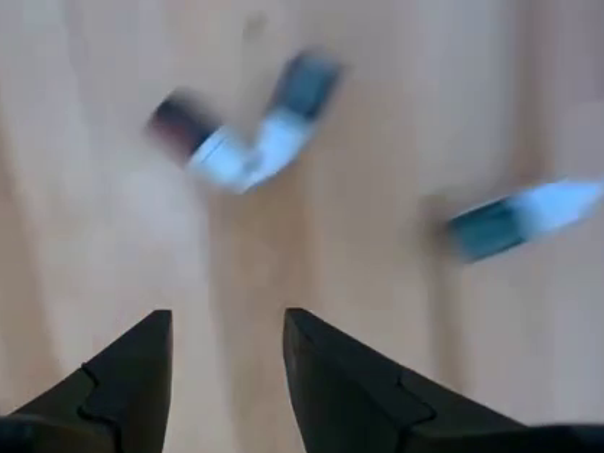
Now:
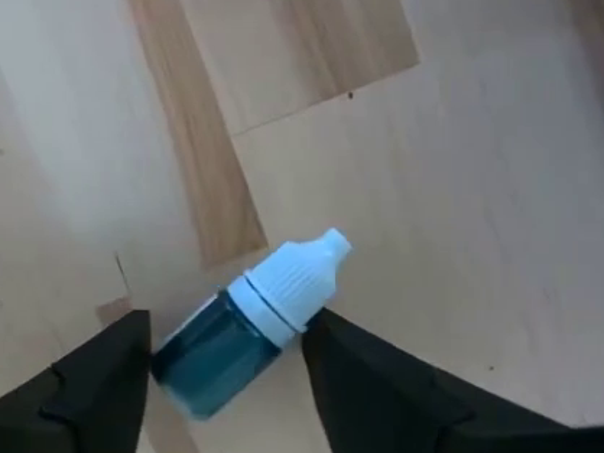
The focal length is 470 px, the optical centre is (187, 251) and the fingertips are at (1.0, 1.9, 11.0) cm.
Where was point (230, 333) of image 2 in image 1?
[505, 222]
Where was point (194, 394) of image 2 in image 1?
[469, 247]
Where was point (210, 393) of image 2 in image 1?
[478, 249]
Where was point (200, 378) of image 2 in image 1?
[481, 241]
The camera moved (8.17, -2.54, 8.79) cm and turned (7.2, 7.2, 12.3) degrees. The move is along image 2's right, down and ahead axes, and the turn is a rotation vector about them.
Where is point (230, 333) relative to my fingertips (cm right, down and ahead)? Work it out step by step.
In image 1: (505, 222)
Lens distortion: small
With the camera's turn undone = (505, 222) rotated by (-7.2, -7.2, -12.3) degrees = (417, 225)
Parallax in x = 417 - 230 = 187 px
Pixels from centre = 417 - 187 = 230 px
Depth = (focal length * move right - pixels from centre * move ahead) / parallax = (470 * 8.17 - 230 * 8.79) / 187 = (3839.9 - 2021.7) / 187 = 1818.2 / 187 = 9.7 cm
Right of the camera = (x - centre x) * depth / focal length = (230 - 187) * 9.7 / 470 = 0.9 cm
Down from the camera = (y - centre y) * depth / focal length = (333 - 251) * 9.7 / 470 = 1.7 cm
Offset = (right, down, depth) - fingertips = (0.9, 1.7, 9.7) - (1.0, 1.9, 11.0) = (-0.1, -0.2, -1.3) cm
If I closed now, would that point be between the fingertips? yes
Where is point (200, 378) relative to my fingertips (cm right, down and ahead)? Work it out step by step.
In image 1: (481, 241)
Lens distortion: small
With the camera's turn undone = (481, 241) rotated by (-7.2, -7.2, -12.3) degrees = (402, 246)
Parallax in x = 402 - 200 = 202 px
Pixels from centre = 402 - 187 = 215 px
Depth = (focal length * move right - pixels from centre * move ahead) / parallax = (470 * 8.17 - 215 * 8.79) / 202 = (3839.9 - 1889.85) / 202 = 1950.05 / 202 = 9.7 cm
Right of the camera = (x - centre x) * depth / focal length = (200 - 187) * 9.7 / 470 = 0.3 cm
Down from the camera = (y - centre y) * depth / focal length = (378 - 251) * 9.7 / 470 = 2.6 cm
Offset = (right, down, depth) - fingertips = (0.3, 2.6, 9.7) - (1.0, 1.9, 11.0) = (-0.7, 0.7, -1.3) cm
If I closed now, would that point be between the fingertips? yes
